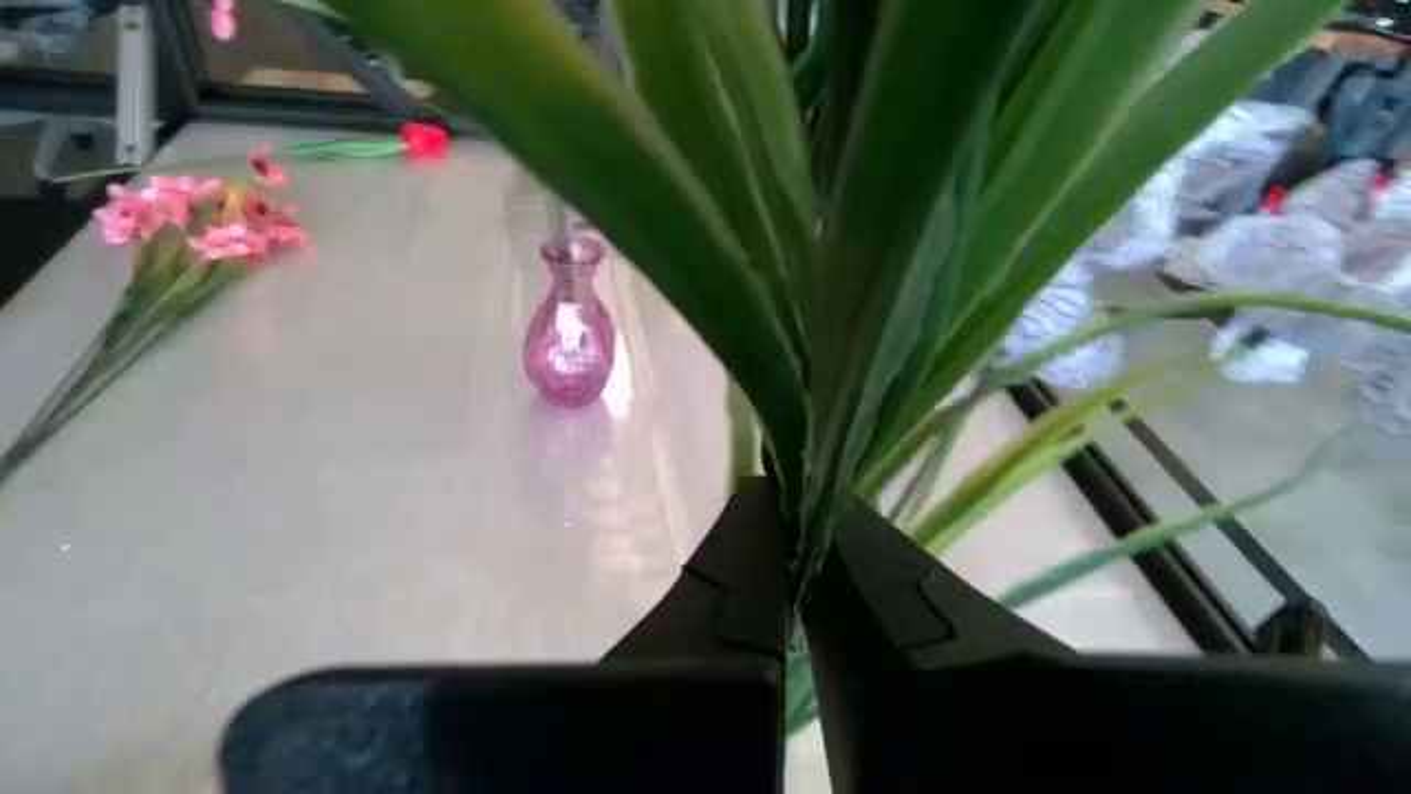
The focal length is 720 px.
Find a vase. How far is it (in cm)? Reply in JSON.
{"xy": [569, 338], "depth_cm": 44.1}
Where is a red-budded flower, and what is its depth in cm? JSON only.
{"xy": [424, 135], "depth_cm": 74.1}
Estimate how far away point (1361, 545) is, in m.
1.663
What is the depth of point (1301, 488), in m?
1.794
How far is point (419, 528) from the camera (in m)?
0.389
